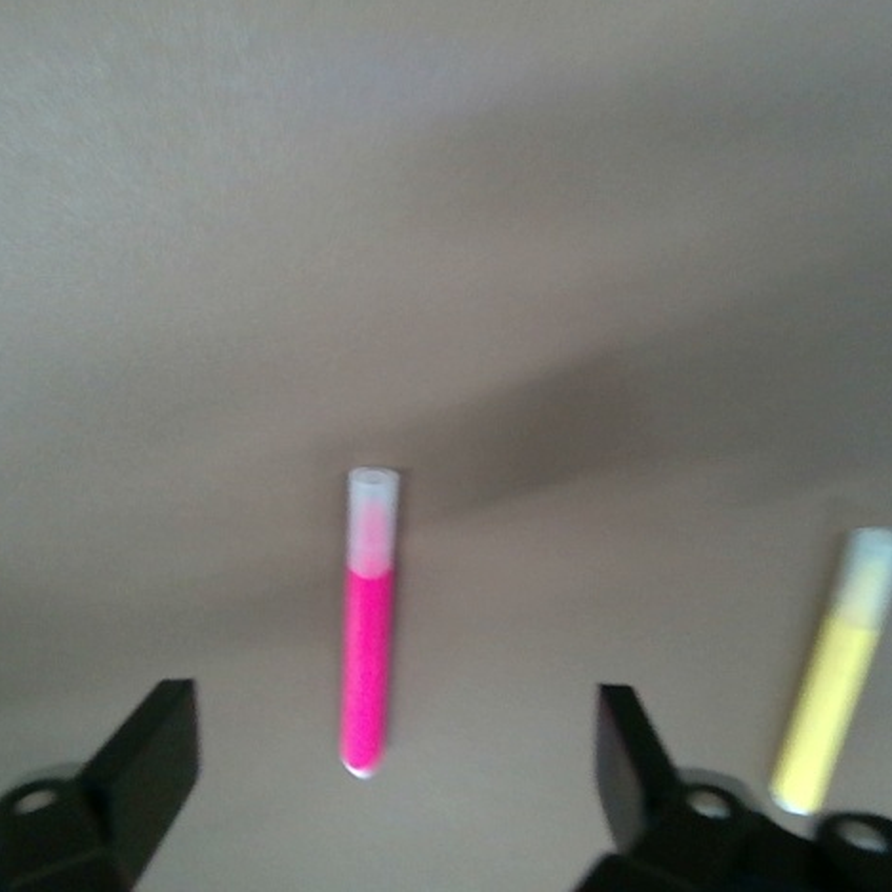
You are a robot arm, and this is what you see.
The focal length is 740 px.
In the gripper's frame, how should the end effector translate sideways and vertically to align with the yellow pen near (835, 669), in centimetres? right: 15.9, then down: 4.3
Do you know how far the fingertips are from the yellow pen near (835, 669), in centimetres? 19.9
